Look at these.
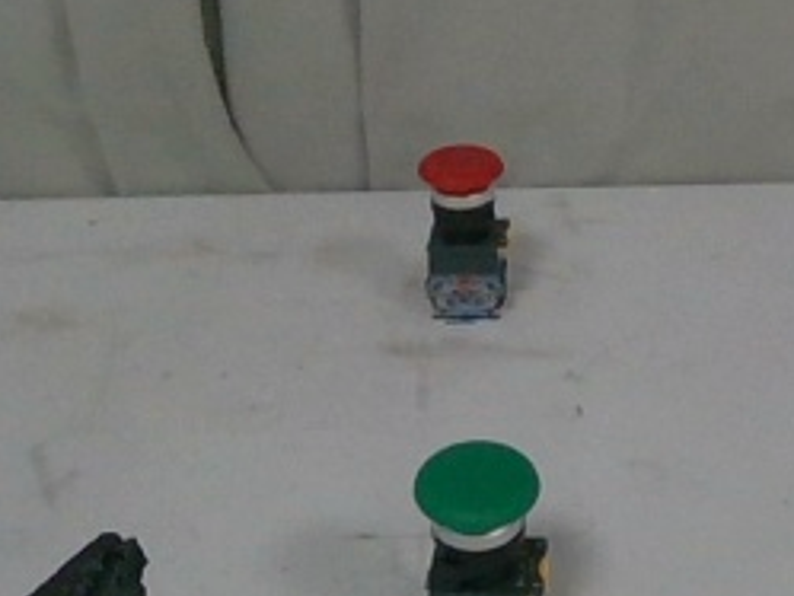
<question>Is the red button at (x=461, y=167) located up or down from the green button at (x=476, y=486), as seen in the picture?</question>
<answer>Up.</answer>
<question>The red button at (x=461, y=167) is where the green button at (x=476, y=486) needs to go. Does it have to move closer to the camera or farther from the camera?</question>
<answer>Farther.</answer>
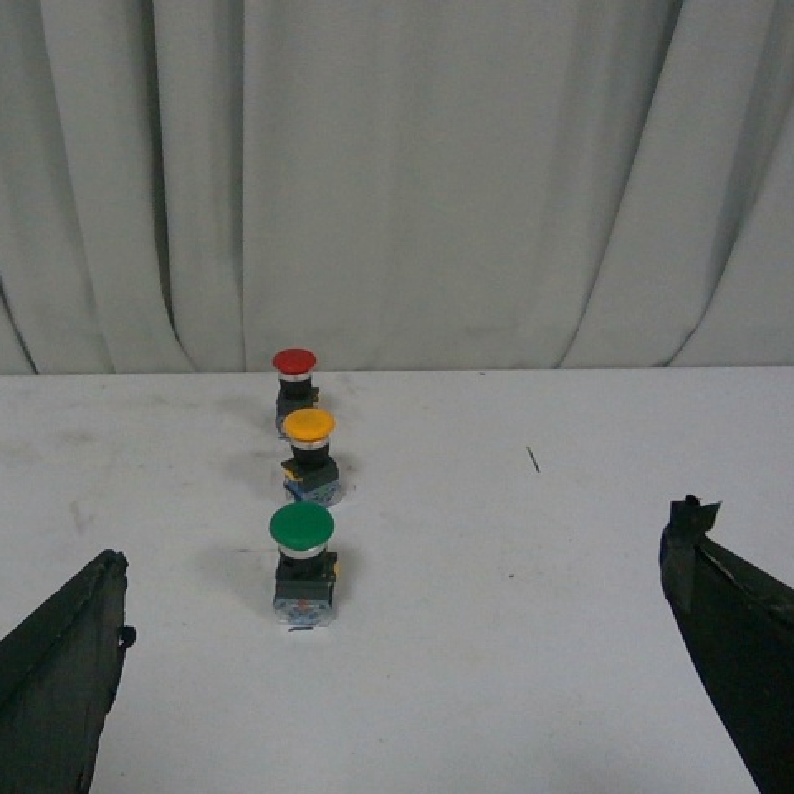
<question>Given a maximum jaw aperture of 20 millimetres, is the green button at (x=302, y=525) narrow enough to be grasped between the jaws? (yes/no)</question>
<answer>No.</answer>
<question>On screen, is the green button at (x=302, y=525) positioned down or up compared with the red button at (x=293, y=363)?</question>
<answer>Down.</answer>
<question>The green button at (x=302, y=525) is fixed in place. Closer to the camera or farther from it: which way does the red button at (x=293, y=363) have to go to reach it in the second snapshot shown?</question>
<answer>Closer.</answer>
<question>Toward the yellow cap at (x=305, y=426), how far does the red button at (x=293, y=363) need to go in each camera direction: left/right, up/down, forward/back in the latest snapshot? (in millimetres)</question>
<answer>Right by 11 millimetres, then down by 52 millimetres, then back by 87 millimetres.</answer>
